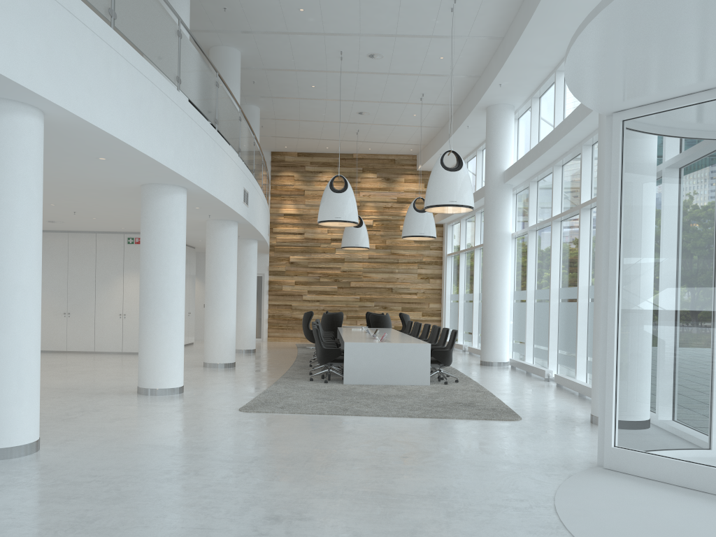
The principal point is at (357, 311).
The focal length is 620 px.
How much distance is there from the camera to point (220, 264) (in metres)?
12.9

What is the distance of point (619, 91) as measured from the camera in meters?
4.88

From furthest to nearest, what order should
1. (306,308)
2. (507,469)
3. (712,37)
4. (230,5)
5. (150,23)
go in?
(306,308) > (230,5) > (150,23) > (507,469) > (712,37)

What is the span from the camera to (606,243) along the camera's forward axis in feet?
18.1

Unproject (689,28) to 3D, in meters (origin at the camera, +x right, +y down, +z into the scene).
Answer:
(2.01, -1.72, 3.77)

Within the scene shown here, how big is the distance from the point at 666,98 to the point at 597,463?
3153 mm

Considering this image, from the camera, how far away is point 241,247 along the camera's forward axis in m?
16.7

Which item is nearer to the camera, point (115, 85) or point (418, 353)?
point (115, 85)

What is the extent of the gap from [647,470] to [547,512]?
142cm

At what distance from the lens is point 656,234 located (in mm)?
5153

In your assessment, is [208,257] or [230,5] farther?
[208,257]

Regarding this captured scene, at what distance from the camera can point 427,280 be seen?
72.1ft

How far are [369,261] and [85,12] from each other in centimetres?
1642

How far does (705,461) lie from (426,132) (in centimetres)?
1568

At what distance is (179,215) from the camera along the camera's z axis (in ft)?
30.2

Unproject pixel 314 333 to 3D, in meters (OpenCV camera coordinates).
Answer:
(-0.77, 0.38, 10.94)

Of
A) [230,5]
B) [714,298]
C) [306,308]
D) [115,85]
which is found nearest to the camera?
[714,298]

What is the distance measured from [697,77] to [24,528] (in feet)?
18.1

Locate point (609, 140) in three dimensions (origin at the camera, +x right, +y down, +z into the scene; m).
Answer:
(2.23, -1.51, 5.50)

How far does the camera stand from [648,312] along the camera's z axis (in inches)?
205

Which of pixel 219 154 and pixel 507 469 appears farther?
pixel 219 154

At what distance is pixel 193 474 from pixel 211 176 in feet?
19.8

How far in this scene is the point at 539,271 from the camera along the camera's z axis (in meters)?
13.5
